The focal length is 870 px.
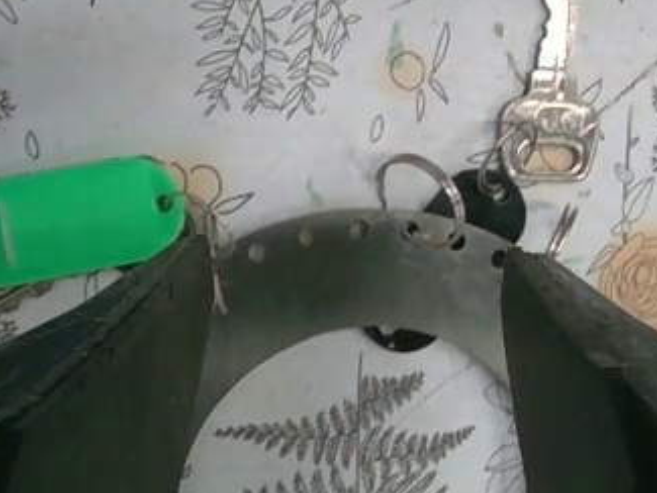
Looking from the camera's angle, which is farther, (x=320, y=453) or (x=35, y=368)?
(x=320, y=453)

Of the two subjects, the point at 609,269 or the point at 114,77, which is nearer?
the point at 114,77

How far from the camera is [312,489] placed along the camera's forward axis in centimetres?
21.1

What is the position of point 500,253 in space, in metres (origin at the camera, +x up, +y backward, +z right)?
(-0.001, -0.202, 0.040)

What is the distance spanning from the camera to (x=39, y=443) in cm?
7.8

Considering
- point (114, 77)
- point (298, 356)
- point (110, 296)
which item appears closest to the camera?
point (110, 296)

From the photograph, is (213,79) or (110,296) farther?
(213,79)

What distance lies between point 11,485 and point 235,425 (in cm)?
13.3

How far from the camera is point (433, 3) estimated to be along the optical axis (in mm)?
190

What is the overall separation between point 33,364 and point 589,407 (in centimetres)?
5.9

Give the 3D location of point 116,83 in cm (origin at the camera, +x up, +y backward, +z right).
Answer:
(3.5, -18.3, -4.5)

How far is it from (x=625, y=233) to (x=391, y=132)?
6.4 cm

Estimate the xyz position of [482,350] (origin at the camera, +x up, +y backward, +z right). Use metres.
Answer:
(-0.024, -0.207, 0.037)

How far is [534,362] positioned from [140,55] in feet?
0.35

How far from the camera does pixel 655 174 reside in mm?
208

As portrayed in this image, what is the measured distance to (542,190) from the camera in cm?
20.4

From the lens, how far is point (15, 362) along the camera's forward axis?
9.5 cm

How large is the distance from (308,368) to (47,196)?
6.9 cm

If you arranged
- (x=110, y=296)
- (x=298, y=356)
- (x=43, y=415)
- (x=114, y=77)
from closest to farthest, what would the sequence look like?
(x=43, y=415)
(x=110, y=296)
(x=114, y=77)
(x=298, y=356)

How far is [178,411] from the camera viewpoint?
0.434 ft

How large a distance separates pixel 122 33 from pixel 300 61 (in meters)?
0.04

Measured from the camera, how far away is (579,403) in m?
0.10

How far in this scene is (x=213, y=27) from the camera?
0.18m
